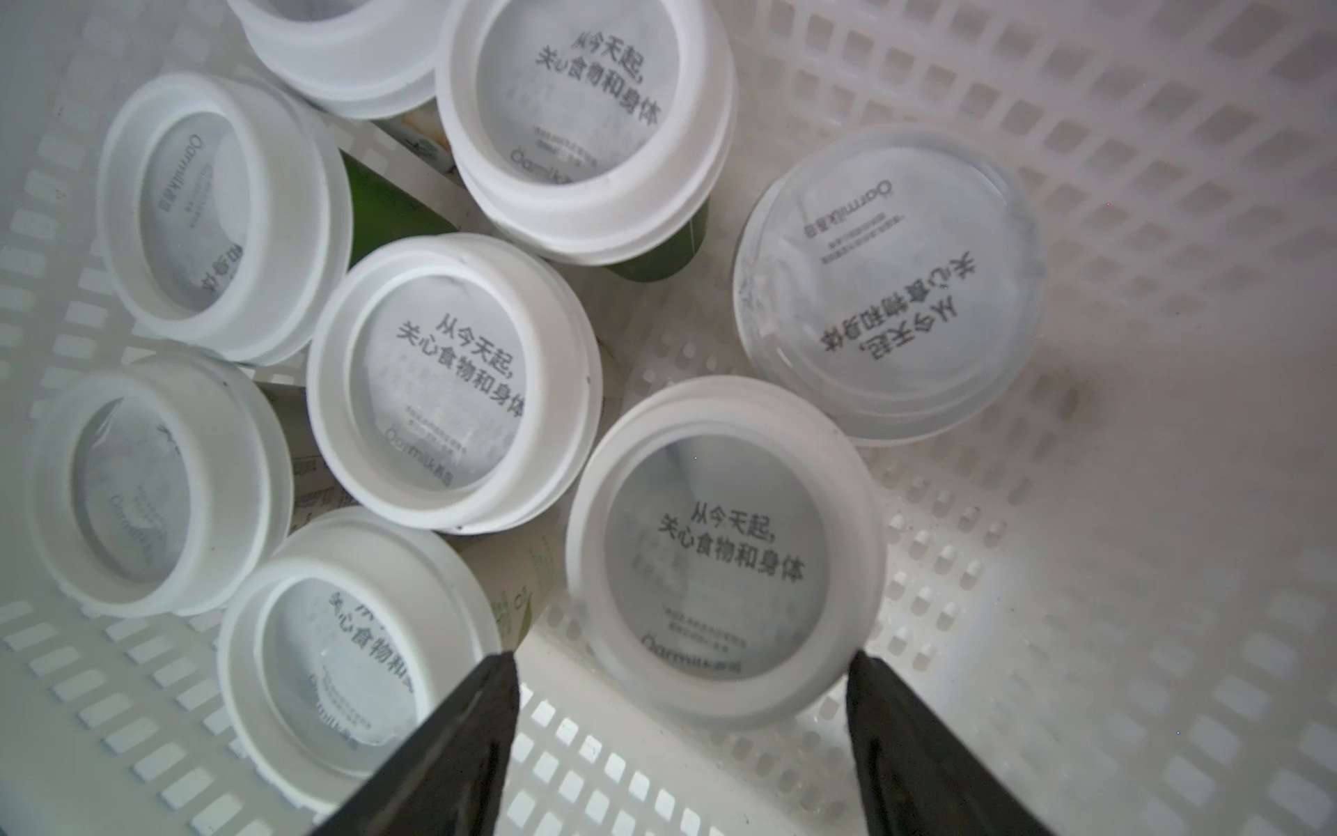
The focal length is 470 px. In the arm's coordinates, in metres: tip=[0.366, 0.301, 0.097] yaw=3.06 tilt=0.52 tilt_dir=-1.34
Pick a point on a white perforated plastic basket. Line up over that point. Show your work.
White perforated plastic basket: pixel (1107, 622)
Going straight down, the gripper lands at: (680, 663)
Offset right in the picture ≈ 0.114 m
Offset up in the picture ≈ -0.002 m
Picture right, in the arm's axes = (cos(yaw), sin(yaw)) = (cos(3.06), sin(3.06)) = (-0.997, 0.082)
Picture up, in the arm's axes = (-sin(yaw), cos(yaw)) = (-0.082, -0.997)
Move = offset right × picture right + offset up × picture up = 0.114 × (-0.997, 0.082) + (-0.002) × (-0.082, -0.997) = (-0.113, 0.011) m
New position = tip + move = (0.366, 0.301) + (-0.113, 0.011) = (0.253, 0.312) m
Length of the move = √((-0.113)² + 0.011²) = 0.114 m
Lined up before the move (within 0.02 m)? 0.114 ≥ 0.02, so no
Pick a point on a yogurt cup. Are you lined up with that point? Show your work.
Yogurt cup: pixel (587, 94)
Going straight down, the gripper lands at: (680, 663)
Offset right in the picture ≈ -0.022 m
Offset up in the picture ≈ 0.121 m
Picture right, in the arm's axes = (cos(yaw), sin(yaw)) = (cos(3.06), sin(3.06)) = (-0.997, 0.082)
Picture up, in the arm's axes = (-sin(yaw), cos(yaw)) = (-0.082, -0.997)
Move = offset right × picture right + offset up × picture up = -0.022 × (-0.997, 0.082) + 0.121 × (-0.082, -0.997) = (0.012, -0.122) m
New position = tip + move = (0.366, 0.301) + (0.012, -0.122) = (0.378, 0.179) m
Length of the move = √(0.012² + (-0.122)²) = 0.123 m
Lined up (within 0.02 m)? 0.123 ≥ 0.02, so no
